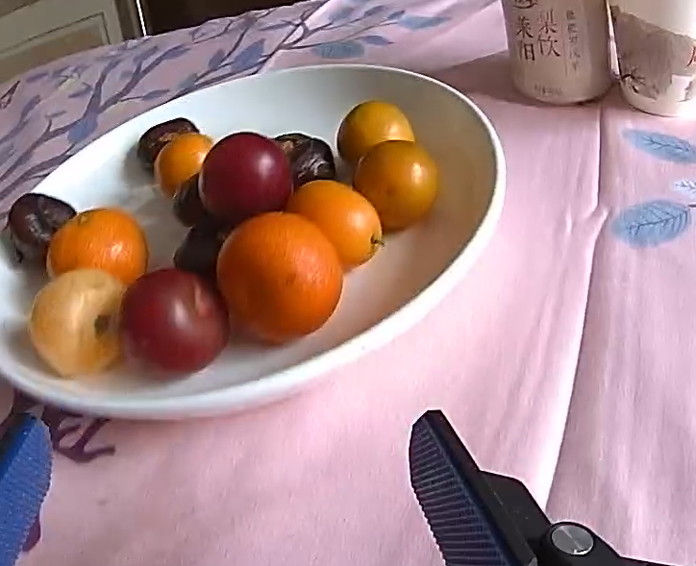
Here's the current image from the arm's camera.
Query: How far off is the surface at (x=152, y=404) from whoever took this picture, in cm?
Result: 16.9 centimetres.
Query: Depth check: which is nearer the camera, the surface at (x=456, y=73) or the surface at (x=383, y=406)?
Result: The surface at (x=383, y=406).
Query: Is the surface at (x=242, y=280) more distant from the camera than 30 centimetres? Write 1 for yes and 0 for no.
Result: 0
